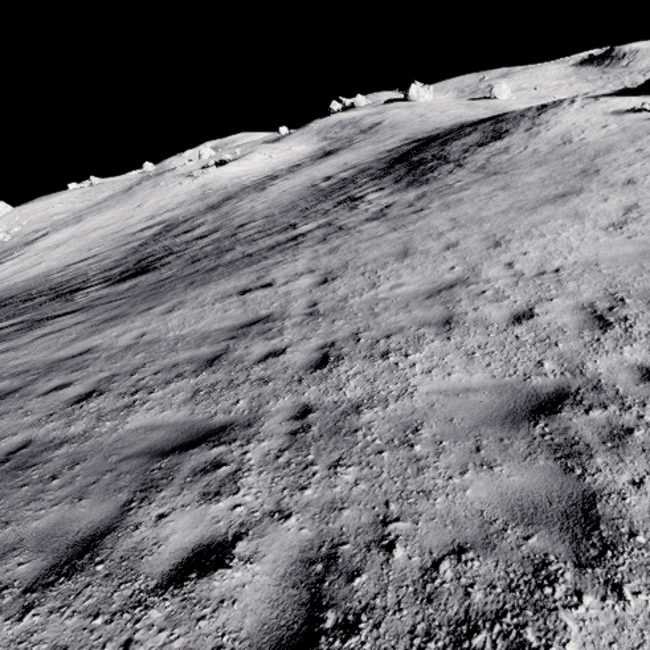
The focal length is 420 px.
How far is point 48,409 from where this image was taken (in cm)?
683

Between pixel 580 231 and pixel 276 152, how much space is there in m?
39.2

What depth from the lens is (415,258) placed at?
1050cm

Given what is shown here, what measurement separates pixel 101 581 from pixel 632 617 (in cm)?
367

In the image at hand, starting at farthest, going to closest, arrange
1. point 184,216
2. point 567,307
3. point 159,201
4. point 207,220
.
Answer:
1. point 159,201
2. point 184,216
3. point 207,220
4. point 567,307

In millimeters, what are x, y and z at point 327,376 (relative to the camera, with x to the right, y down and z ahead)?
(19, 747, 6292)

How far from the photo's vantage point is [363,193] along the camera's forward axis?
62.8ft

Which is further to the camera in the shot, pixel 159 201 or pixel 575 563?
pixel 159 201

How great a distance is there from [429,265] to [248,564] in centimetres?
791

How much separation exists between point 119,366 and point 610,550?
785 centimetres

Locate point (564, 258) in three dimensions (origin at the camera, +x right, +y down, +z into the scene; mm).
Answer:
(4772, -1352, 8824)

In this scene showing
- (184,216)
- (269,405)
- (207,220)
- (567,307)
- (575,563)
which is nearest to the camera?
(575,563)

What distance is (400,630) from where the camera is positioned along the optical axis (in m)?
2.80

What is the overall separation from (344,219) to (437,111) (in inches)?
1602

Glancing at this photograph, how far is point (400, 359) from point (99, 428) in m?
4.51

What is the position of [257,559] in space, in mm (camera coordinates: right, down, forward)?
(-551, 1865, 3435)

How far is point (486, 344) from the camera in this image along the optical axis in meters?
6.42

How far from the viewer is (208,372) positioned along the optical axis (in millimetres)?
7115

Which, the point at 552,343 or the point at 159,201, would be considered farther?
the point at 159,201

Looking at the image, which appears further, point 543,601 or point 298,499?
point 298,499

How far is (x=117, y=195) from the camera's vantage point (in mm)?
44340

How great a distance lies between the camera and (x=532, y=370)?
18.7 ft

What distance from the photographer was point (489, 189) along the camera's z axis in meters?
14.4
